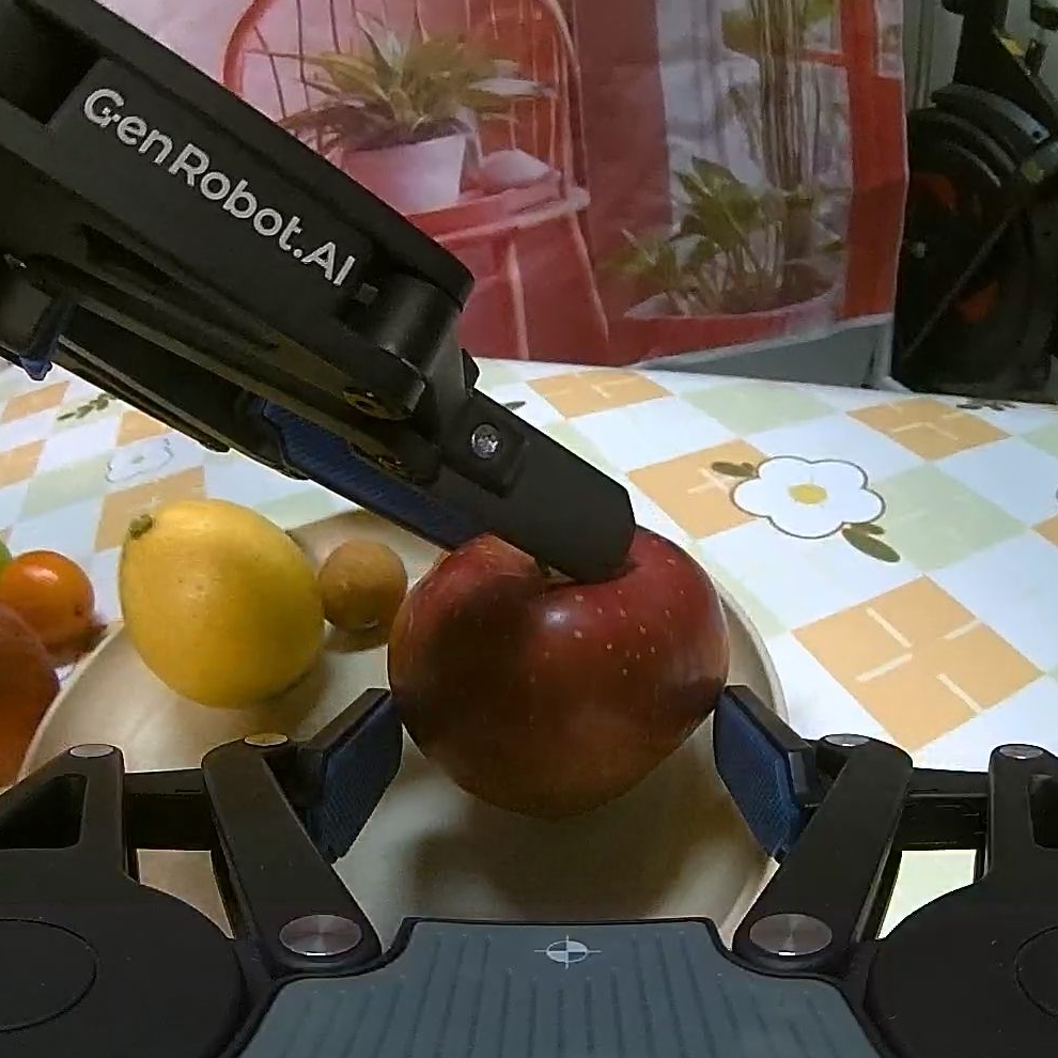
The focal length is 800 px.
If the yellow lemon near <217, 589> and the red apple near <543, 690> were packed in a box in reverse order from how the photo shows them, which side would the red apple near <543, 690> be on, right or left?
Options: right | left
left
To list the red apple near <543, 690> ahead of the orange near <39, 585> when naming things across the image from one edge to the other, which edge, left or right, do you begin at?
Options: left | right
right
To push the yellow lemon near <217, 589> away from the orange near <39, 585>, which side of the yellow lemon near <217, 589> does my hand go on, left or right, from the camera's view?
Options: left | right
left
If you crop this photo from the bottom edge upward, is the exercise bike near <1030, 280> the last of the two to be cut away, compared with the red apple near <543, 690>?
Options: yes | no
yes
